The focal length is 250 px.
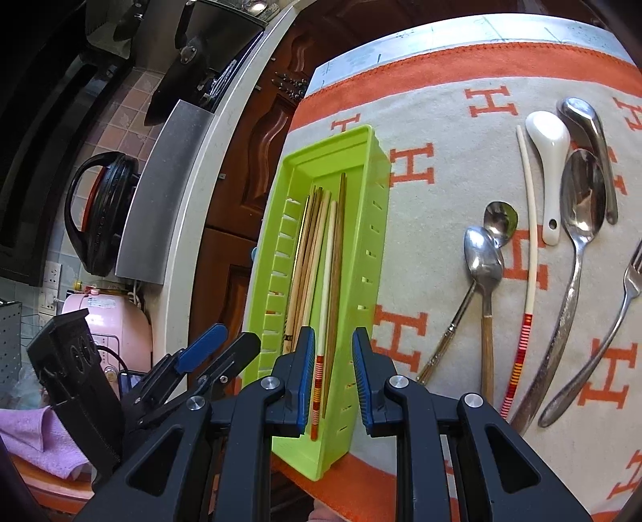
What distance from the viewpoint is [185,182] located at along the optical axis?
14.15 inches

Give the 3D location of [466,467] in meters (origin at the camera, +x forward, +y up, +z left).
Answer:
(0.047, -0.055, -0.039)

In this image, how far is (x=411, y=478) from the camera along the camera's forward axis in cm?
4.0

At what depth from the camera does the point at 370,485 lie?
16.1 centimetres

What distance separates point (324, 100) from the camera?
301 mm

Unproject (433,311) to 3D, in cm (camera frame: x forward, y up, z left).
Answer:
(16.7, -2.6, -7.3)

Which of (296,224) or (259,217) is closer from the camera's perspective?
(296,224)

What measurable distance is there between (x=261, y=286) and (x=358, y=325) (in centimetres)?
11.2

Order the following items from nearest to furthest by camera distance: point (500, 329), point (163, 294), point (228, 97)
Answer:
point (500, 329) < point (163, 294) < point (228, 97)

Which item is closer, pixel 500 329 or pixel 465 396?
pixel 465 396

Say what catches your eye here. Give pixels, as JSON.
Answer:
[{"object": "fork", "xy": [626, 297]}, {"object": "white ceramic spoon", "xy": [550, 156]}]

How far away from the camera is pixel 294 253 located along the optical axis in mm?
264

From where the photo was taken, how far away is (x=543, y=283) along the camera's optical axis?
0.117m

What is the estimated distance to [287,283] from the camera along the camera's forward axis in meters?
0.260

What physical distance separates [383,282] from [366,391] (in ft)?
0.420

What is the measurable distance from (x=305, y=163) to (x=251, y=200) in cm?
22.2

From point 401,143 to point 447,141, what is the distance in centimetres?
4.8

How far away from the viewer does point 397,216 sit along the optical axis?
0.199 metres
